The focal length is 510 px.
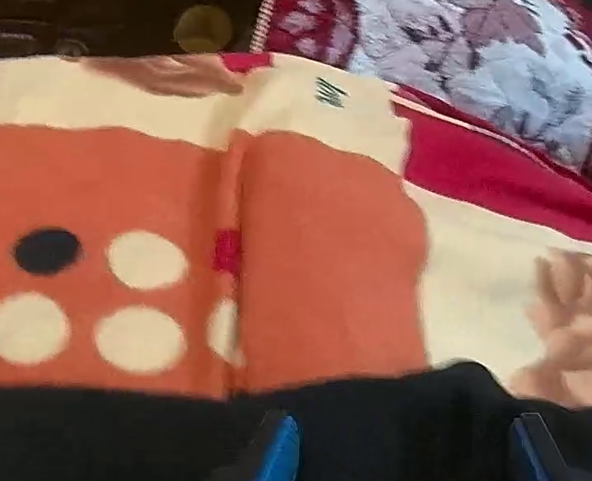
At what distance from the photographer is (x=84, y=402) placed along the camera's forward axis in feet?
0.47

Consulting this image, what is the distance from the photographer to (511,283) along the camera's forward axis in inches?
11.21

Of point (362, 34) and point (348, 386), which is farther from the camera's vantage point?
point (362, 34)

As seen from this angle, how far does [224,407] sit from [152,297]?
8.0 cm

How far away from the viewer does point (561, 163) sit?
506mm

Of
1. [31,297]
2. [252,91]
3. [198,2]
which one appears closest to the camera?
[31,297]

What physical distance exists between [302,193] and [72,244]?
119mm

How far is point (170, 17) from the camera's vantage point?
633 millimetres

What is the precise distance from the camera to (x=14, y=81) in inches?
11.11

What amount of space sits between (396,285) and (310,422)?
0.11 metres

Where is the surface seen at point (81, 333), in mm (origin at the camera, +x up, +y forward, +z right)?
(-35, 193, -89)

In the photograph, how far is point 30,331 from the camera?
0.19 m

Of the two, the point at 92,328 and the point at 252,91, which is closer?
the point at 92,328

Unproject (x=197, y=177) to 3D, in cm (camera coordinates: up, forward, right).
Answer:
(3.4, 26.9, -5.4)

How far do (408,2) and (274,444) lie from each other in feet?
1.53

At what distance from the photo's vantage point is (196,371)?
0.646 feet

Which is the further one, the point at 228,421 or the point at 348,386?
the point at 348,386

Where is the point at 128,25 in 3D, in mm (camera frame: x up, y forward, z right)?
(299, 635, -242)

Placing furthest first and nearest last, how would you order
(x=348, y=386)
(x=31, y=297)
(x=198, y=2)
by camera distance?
1. (x=198, y=2)
2. (x=31, y=297)
3. (x=348, y=386)

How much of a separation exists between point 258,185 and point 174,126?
7.4cm

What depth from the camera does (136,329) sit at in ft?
0.67

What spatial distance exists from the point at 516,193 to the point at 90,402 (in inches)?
13.15

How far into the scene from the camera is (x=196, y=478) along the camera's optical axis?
0.13 meters
